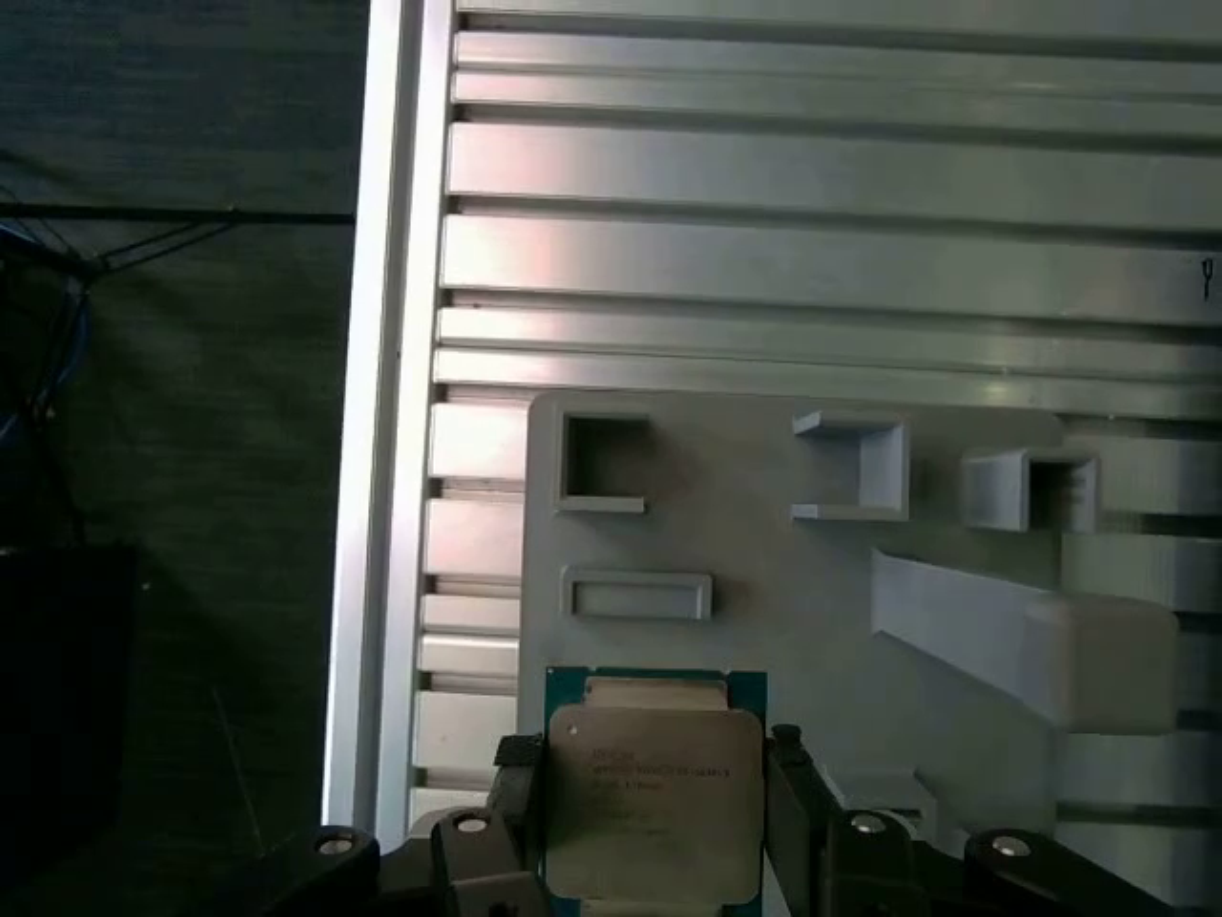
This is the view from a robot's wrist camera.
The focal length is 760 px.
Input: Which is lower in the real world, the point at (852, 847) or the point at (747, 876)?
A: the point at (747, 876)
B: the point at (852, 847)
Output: A
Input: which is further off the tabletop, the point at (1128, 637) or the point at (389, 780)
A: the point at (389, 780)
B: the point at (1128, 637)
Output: B
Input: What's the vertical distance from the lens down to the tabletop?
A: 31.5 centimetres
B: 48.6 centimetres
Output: A
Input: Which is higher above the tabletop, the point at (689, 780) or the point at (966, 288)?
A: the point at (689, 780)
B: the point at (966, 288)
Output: A
